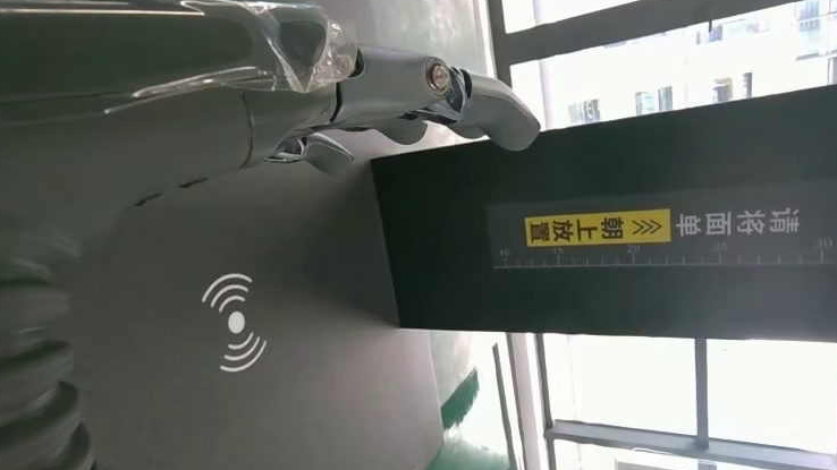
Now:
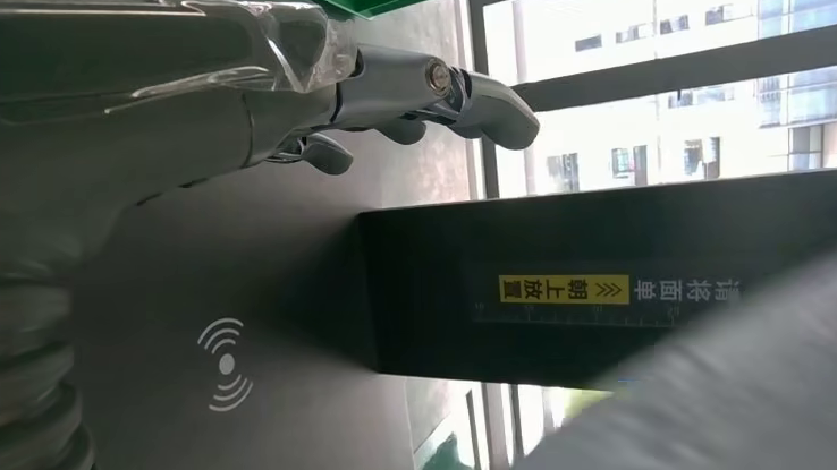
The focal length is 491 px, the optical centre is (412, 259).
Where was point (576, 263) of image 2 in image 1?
[608, 200]
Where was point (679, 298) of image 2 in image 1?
[728, 232]
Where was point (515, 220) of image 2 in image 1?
[536, 157]
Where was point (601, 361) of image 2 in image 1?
[642, 305]
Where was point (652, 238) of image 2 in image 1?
[696, 166]
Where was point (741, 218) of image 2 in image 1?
[801, 136]
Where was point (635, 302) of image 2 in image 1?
[677, 239]
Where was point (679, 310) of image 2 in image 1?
[727, 245]
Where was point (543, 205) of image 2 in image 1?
[571, 137]
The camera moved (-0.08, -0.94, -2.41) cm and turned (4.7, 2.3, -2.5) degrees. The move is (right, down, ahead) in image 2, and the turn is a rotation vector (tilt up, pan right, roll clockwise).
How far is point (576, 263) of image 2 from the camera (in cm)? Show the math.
In image 1: (608, 200)
Lens distortion: small
Corrected for the turn = (608, 200) rotated by (-4.7, -2.3, 2.5) degrees = (586, 249)
Disparity in y = 249 − 263 = -14 px
Pixels from centre = 249 − 259 = -10 px
Depth = (focal length × move down − pixels from centre × move ahead) ÷ disparity = (491 × (-0.94) − (-10) × (-2.41)) ÷ (-14) = (-461.54 − 24.1) ÷ (-14) = -485.64 ÷ (-14) = 34.7 cm
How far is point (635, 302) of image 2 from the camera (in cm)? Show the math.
In image 1: (677, 239)
Lens distortion: small
Corrected for the turn = (677, 239) rotated by (-4.7, -2.3, 2.5) degrees = (652, 290)
Disparity in x = 652 − 635 = 17 px
Pixels from centre = 652 − 412 = 240 px
Depth = (focal length × move right − pixels from centre × move ahead) ÷ disparity = (491 × (-0.08) − 240 × (-2.41)) ÷ 17 = (-39.28 − (-578.4)) ÷ 17 = 539.12 ÷ 17 = 31.7 cm
